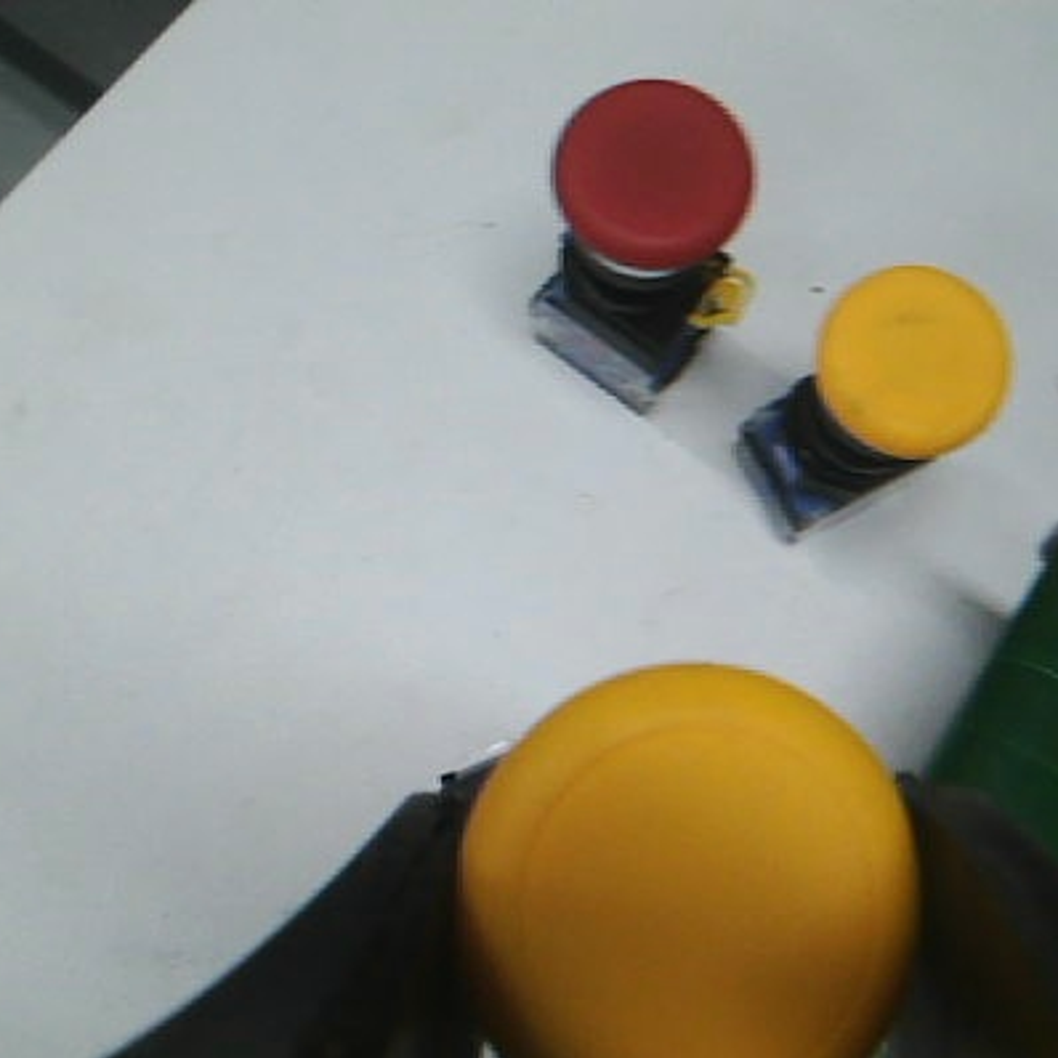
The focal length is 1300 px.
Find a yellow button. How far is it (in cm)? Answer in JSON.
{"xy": [689, 862], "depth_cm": 10.6}
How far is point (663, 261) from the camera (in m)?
0.242
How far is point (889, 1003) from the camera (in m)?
0.109
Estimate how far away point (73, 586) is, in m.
0.286
